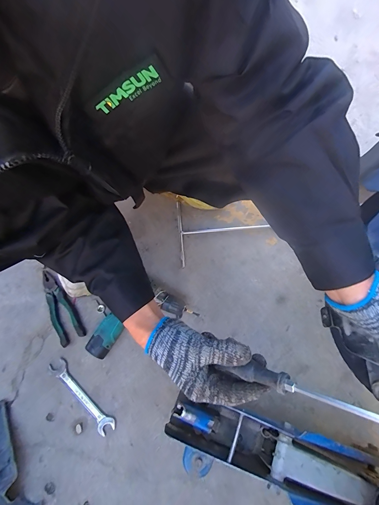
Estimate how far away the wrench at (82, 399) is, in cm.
55.4
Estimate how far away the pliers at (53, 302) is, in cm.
62.1
